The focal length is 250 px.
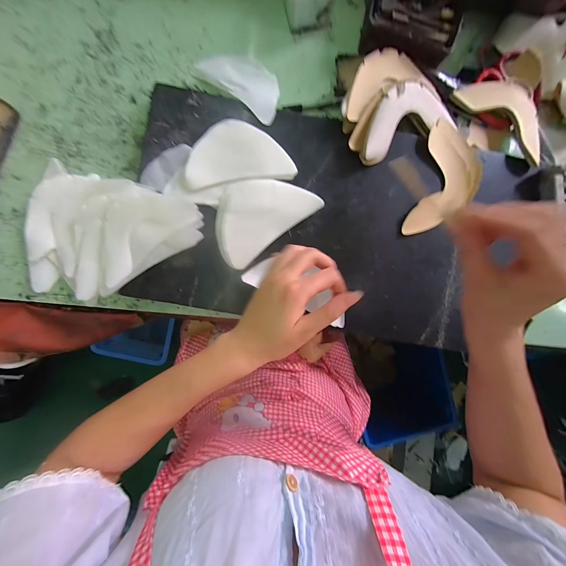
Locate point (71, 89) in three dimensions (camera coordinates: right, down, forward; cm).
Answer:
(-31.1, -28.4, 36.7)

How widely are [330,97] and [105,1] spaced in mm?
358

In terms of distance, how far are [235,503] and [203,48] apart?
0.553m

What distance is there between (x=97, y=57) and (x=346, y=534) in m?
0.630

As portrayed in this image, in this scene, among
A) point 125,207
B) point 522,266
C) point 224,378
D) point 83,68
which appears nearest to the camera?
point 522,266

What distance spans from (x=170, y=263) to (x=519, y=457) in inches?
18.49

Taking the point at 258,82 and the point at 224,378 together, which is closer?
the point at 224,378

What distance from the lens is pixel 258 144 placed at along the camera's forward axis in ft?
1.143

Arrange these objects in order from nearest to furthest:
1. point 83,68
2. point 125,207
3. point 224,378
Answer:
point 224,378
point 125,207
point 83,68

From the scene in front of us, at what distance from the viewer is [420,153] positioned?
359 millimetres

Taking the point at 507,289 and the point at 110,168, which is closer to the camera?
the point at 507,289

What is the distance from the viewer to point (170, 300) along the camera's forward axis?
35.5cm

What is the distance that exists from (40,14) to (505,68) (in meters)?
0.686

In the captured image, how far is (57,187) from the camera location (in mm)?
353

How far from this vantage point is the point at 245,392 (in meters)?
0.376

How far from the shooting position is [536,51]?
1.216 feet

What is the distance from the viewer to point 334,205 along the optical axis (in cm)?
35.9

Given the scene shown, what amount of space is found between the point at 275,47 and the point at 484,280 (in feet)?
1.429

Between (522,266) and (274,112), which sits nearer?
(522,266)

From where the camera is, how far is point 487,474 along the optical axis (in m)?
0.292

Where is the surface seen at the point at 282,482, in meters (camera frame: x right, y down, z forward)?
(0.000, 0.156, 0.196)

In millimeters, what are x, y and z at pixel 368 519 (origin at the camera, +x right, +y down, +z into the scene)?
(61, 170, 180)

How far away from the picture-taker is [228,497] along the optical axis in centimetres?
18.1
